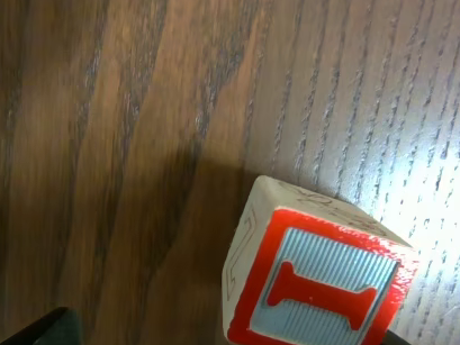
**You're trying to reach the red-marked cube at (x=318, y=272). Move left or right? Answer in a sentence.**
Relative to the end effector, the red-marked cube at (x=318, y=272) falls on the right.

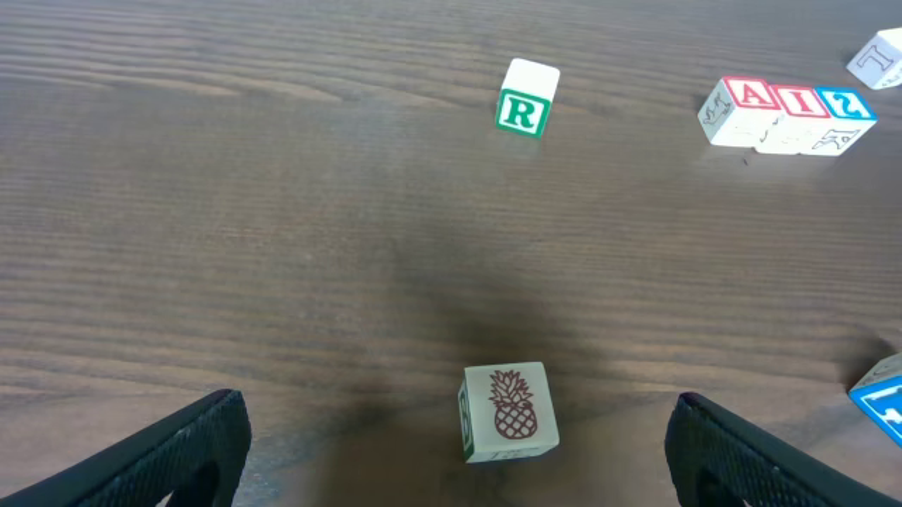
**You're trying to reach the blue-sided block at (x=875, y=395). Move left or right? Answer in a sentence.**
Relative to the end effector, the blue-sided block at (x=875, y=395) falls on the right.

